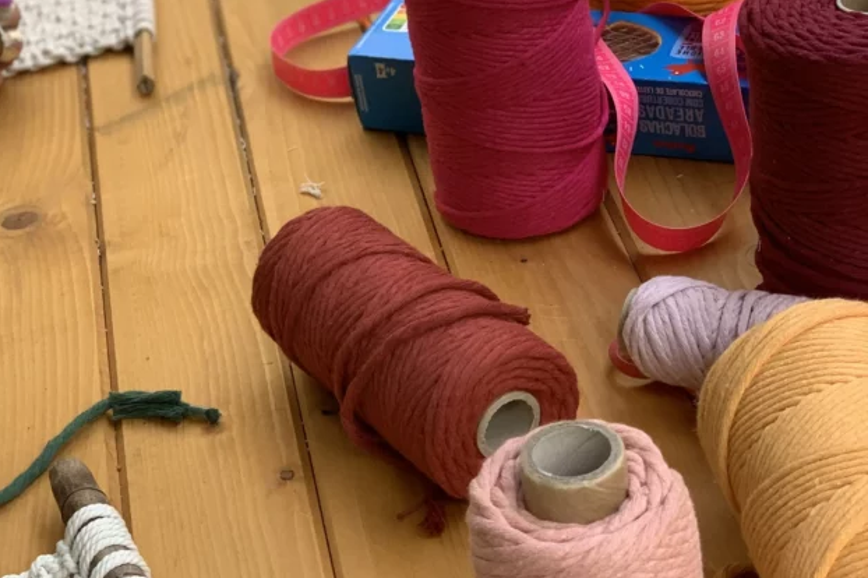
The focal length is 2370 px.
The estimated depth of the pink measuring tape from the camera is 1.3 meters.
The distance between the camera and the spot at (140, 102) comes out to 1.4 meters.
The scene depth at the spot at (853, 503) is 1.0 meters.
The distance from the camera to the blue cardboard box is 1.3 meters.
